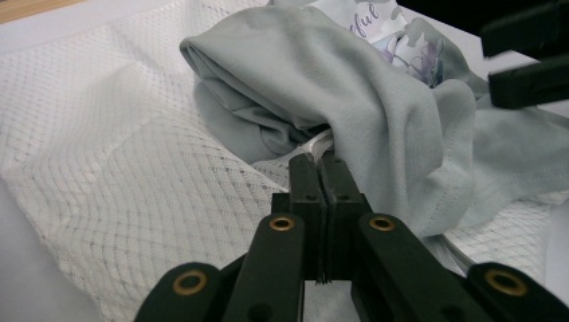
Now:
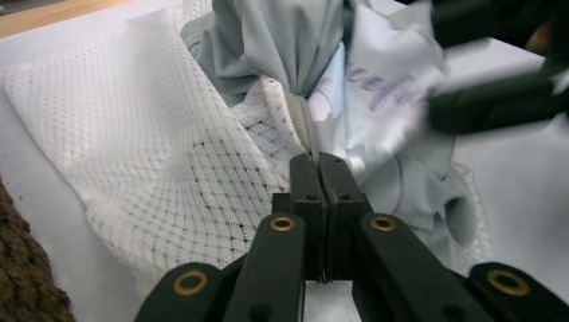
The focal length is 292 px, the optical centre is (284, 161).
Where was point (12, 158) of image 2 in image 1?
out of view
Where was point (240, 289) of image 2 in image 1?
on the gripper
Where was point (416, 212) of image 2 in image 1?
hidden
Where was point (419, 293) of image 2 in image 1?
on the gripper
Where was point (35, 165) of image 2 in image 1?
out of view
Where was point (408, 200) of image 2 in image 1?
hidden
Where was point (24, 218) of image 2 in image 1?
out of view
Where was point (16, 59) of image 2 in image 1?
out of view
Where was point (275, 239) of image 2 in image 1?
on the gripper
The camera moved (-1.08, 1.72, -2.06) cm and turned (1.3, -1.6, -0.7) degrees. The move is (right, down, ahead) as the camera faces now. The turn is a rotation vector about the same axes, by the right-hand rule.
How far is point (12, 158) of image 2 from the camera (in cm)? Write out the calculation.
In image 1: out of view, so can't triangulate
Estimated depth: about 19.9 cm
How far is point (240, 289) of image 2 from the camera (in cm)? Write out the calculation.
In image 1: it moves with the camera, so can't triangulate
Estimated depth: about 5.2 cm
